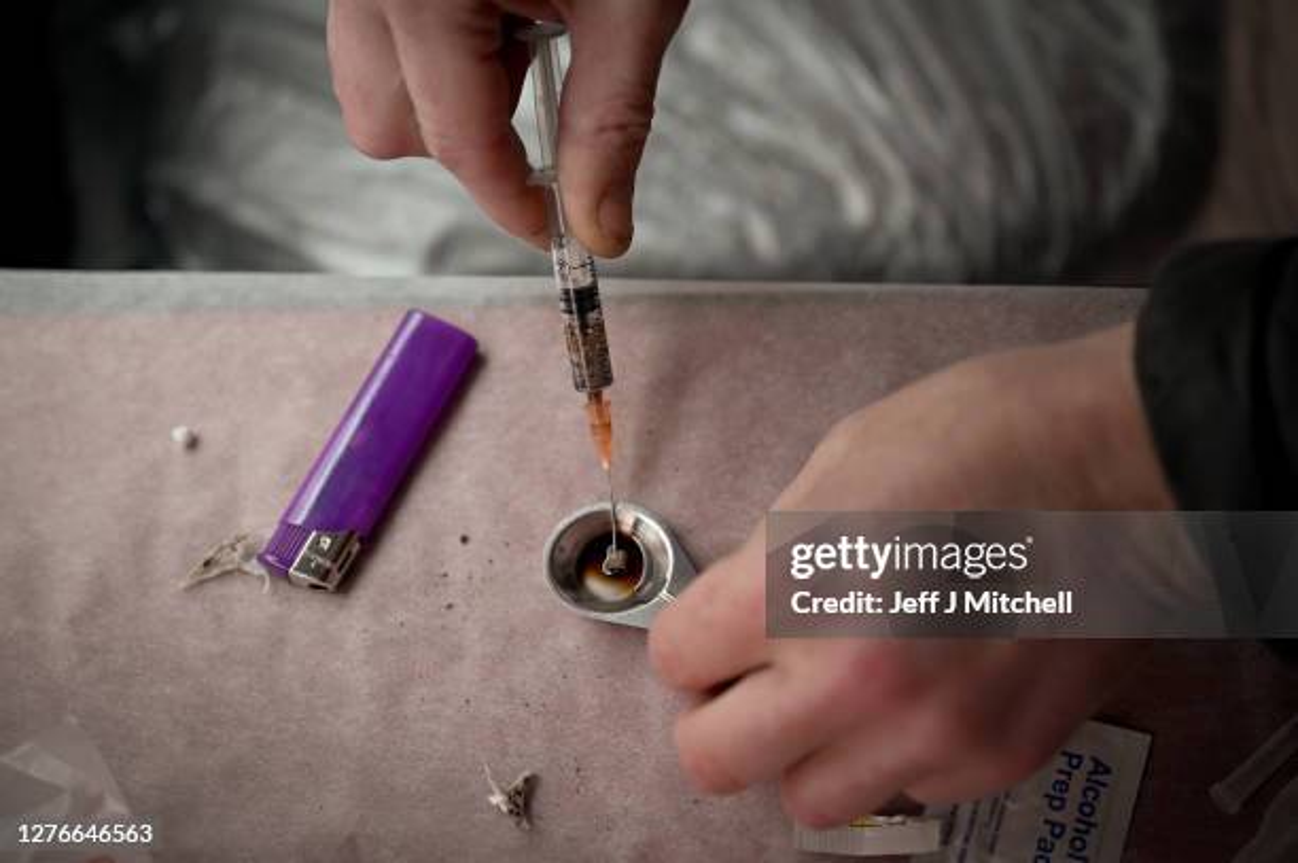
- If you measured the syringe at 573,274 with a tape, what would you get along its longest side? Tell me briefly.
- It's about 14.0 centimetres long.
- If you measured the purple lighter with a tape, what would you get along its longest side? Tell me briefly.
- It's about 7.9 centimetres long.
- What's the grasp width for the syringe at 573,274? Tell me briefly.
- Just about 1.0 centimetres.
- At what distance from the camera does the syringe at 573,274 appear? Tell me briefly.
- Estimated at 35.2 centimetres.
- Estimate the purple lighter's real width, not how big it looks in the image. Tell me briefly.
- 2.1 centimetres wide.
